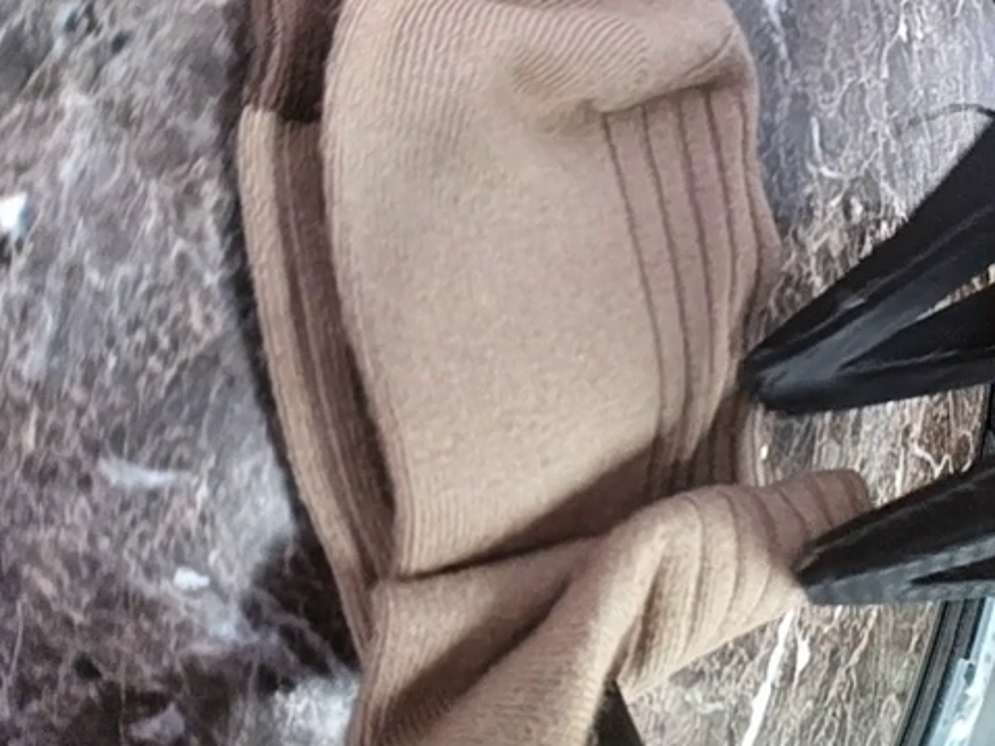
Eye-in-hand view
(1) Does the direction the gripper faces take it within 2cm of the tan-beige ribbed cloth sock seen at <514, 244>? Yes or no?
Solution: no
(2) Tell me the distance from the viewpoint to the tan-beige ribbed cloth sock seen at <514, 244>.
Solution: about 8.7cm
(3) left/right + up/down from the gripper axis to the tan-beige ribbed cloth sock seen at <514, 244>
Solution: 0.7cm to the left / 6.1cm up
